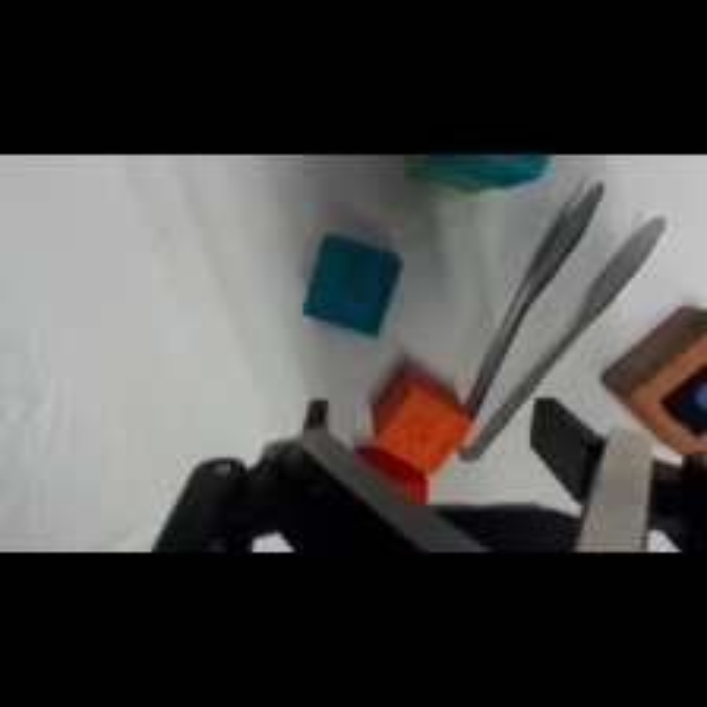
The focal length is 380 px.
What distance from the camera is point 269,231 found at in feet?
0.969

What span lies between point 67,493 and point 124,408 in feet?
0.379

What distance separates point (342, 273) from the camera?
0.839ft

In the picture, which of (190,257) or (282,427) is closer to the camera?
(190,257)

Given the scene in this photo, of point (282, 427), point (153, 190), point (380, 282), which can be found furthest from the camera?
point (282, 427)

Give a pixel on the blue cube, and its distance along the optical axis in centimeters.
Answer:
(351, 285), 25.8 centimeters

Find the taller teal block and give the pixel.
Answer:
(475, 168)

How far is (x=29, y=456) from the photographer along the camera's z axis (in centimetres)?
35.8

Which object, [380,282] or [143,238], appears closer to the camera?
[380,282]

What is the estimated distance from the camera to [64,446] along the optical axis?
1.162 ft

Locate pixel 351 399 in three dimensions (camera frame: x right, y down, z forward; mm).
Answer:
(-3, 36, 334)

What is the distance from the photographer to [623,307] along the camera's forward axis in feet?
1.001

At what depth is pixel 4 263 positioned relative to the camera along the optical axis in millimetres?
306

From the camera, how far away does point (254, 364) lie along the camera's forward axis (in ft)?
1.073

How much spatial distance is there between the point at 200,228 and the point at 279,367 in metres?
0.126

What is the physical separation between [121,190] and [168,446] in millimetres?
218

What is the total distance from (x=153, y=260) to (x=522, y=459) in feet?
1.173

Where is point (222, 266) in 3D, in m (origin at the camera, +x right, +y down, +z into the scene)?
(-0.105, -0.073, 0.304)

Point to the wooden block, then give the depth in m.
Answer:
(670, 380), 0.282 m

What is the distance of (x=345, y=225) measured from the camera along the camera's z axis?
293 mm

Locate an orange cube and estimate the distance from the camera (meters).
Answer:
(418, 424), 0.288 meters
